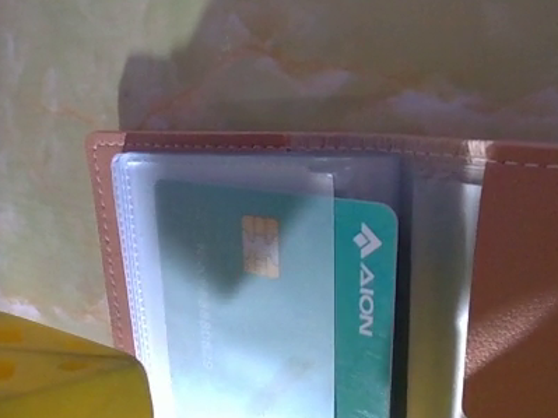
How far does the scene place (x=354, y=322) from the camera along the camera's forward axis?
3.47 inches

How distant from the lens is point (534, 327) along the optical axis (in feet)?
0.23

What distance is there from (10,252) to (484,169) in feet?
0.53

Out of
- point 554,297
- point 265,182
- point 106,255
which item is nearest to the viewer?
point 554,297

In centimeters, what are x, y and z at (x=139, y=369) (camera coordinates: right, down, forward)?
(-2.6, 3.1, 10.4)

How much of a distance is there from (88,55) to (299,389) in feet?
0.32

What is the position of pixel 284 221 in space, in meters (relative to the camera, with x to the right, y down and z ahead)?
(0.001, 0.002, 0.094)

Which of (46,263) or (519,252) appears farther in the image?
(46,263)

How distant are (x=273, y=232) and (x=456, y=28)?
0.147ft

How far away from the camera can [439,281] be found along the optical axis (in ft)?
0.30

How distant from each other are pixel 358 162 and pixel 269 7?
4.1 centimetres

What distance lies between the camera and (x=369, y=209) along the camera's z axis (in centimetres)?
8.3

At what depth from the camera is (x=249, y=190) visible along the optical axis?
0.323 feet

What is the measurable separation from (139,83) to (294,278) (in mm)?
67

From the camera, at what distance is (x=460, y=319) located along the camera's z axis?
89 millimetres

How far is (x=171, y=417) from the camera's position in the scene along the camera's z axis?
0.13m

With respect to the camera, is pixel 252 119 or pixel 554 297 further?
pixel 252 119

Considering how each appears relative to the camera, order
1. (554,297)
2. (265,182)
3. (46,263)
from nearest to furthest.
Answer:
1. (554,297)
2. (265,182)
3. (46,263)

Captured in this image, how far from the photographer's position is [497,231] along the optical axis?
74 mm

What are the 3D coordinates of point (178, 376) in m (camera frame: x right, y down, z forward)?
(-0.023, 0.039, 0.125)

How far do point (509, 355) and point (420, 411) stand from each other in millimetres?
29

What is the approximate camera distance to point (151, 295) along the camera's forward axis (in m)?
0.13

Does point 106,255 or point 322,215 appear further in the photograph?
point 106,255
